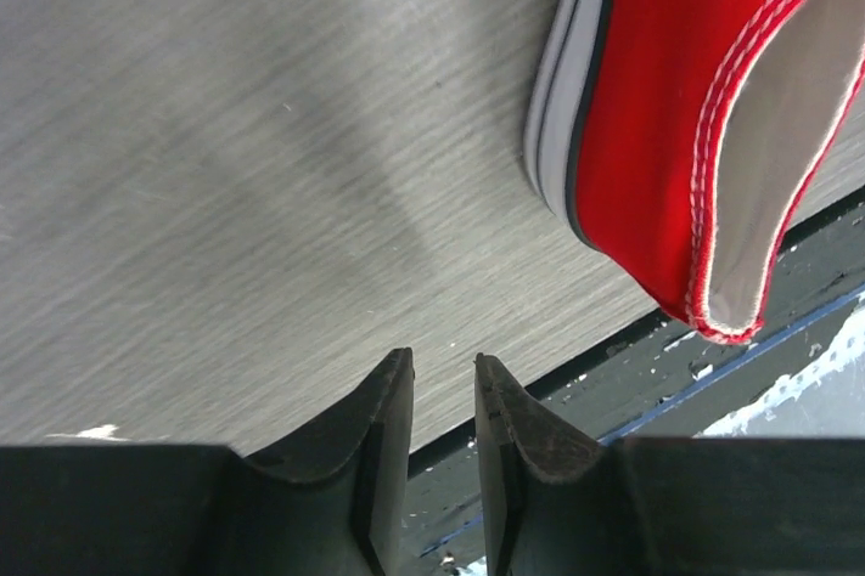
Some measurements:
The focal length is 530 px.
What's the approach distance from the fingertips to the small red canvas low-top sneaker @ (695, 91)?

1.8 centimeters

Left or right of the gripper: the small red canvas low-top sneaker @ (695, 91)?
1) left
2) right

2

